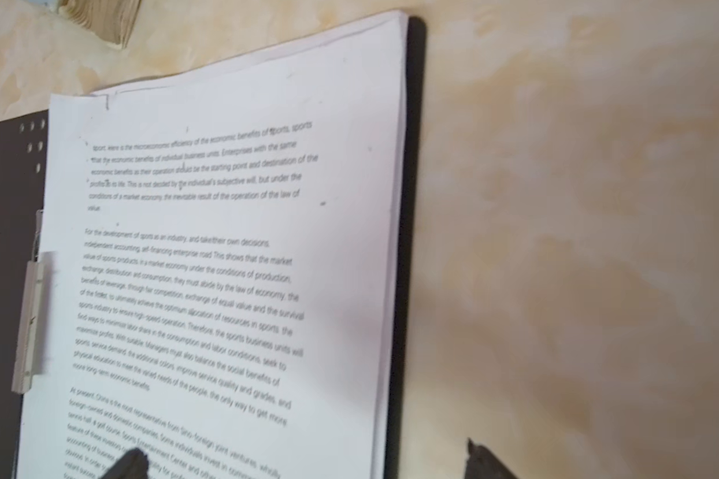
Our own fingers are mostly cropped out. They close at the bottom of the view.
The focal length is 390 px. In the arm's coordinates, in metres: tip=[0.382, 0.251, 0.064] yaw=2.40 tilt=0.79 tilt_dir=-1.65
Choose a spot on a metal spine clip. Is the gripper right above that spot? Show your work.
Metal spine clip: pixel (34, 274)
Going straight down, the gripper lands at: (374, 418)
Gap right in the image ≈ -0.199 m
Gap up in the image ≈ 0.055 m
Image right, in the arm's axes = (cos(yaw), sin(yaw)) = (cos(2.40), sin(2.40)) = (-0.737, 0.675)
Image up, in the arm's axes = (-sin(yaw), cos(yaw)) = (-0.675, -0.737)
Move = gap right × image right + gap up × image up = -0.199 × (-0.737, 0.675) + 0.055 × (-0.675, -0.737) = (0.110, -0.175) m
Target = tip + move = (0.382, 0.251) + (0.110, -0.175) = (0.492, 0.076) m
Length of the move = √(0.110² + (-0.175)²) = 0.207 m
Lined up (within 0.02 m)? 0.207 ≥ 0.02, so no
